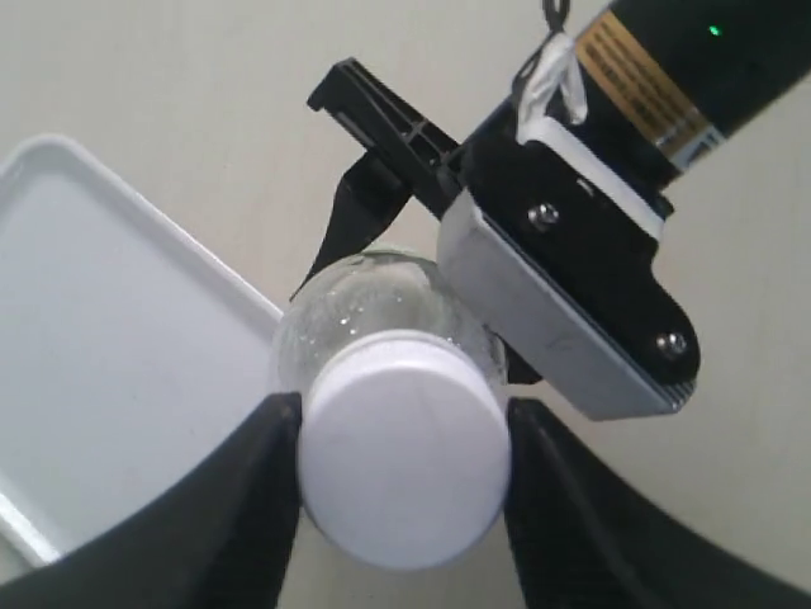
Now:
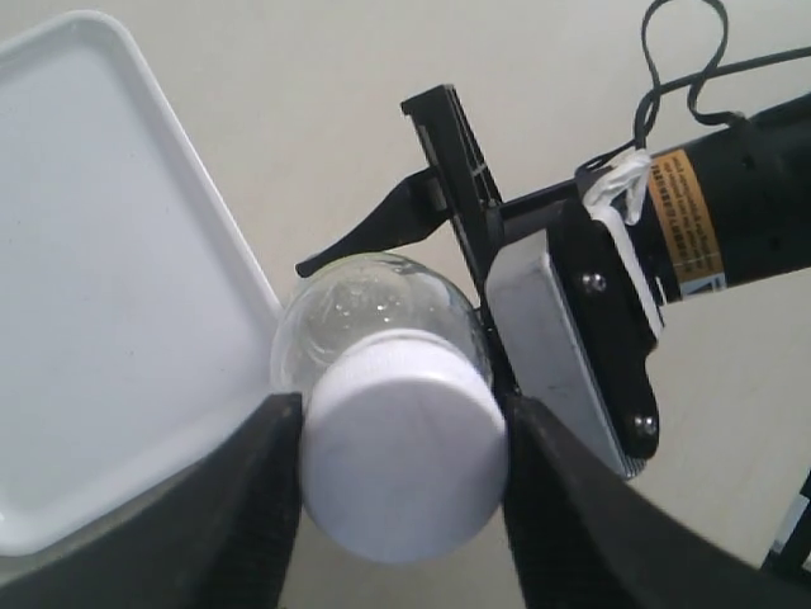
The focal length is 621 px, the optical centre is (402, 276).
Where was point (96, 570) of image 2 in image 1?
on the gripper
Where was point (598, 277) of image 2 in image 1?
[544, 208]
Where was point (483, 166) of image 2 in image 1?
[422, 124]
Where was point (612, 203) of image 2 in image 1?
[547, 111]
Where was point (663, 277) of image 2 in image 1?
[646, 160]
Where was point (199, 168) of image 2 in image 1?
[186, 239]
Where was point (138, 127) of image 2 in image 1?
[119, 225]
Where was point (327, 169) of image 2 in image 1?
[302, 187]
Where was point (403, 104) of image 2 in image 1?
[310, 101]
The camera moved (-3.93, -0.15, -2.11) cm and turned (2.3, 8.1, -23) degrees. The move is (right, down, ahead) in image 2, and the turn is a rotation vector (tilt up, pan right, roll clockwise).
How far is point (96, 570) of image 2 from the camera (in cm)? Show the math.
Same point in image 1: it moves with the camera, so can't triangulate
Depth by eye ≈ 6.7 cm
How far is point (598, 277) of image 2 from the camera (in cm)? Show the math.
Same point in image 1: (544, 208)
Lens distortion: small
Without the rotation = (544, 208) rotated by (-2.3, -8.1, 23) degrees = (466, 276)
Shift in x = 466 − 598 = -132 px
Pixels from centre = 466 − 402 = 64 px
Depth = (focal length × move right − pixels from centre × move ahead) / shift = (621 × (-3.93) − 64 × (-2.11)) / (-132) = (-2440.53 − (-135.04)) / (-132) = -2305.49 / (-132) = 17.5 cm
